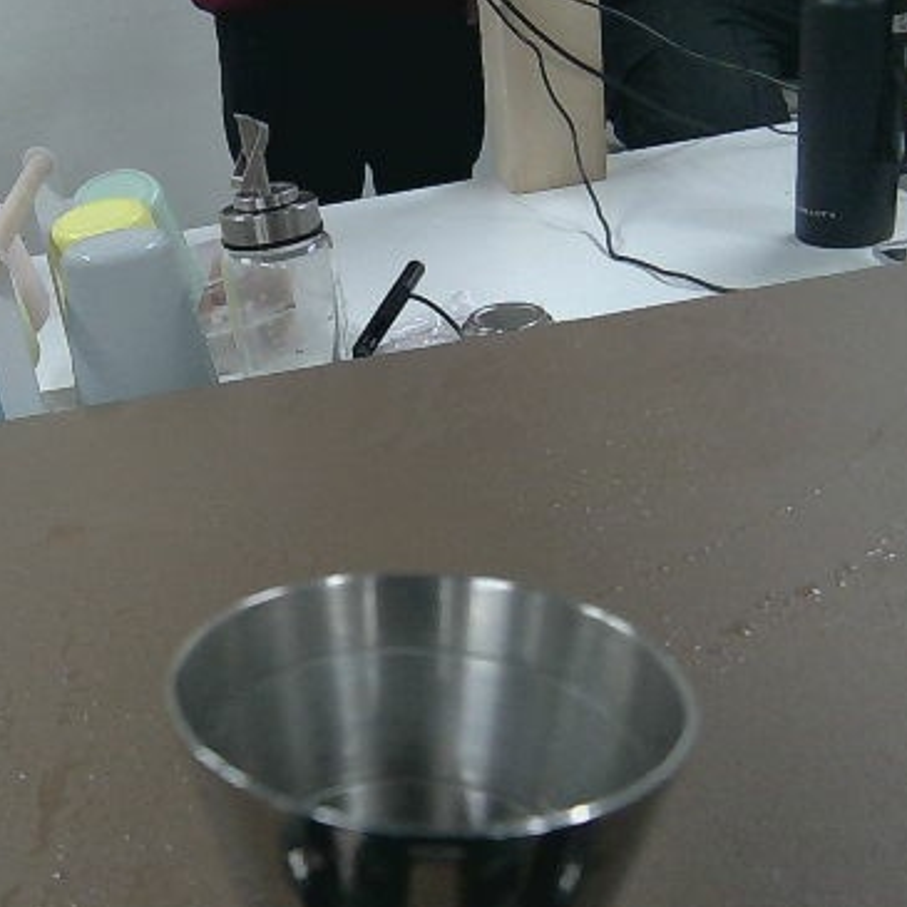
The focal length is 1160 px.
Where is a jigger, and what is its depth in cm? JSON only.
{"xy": [438, 756], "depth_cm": 22.0}
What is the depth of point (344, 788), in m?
0.215
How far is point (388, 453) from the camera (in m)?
0.448
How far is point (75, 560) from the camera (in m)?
0.409
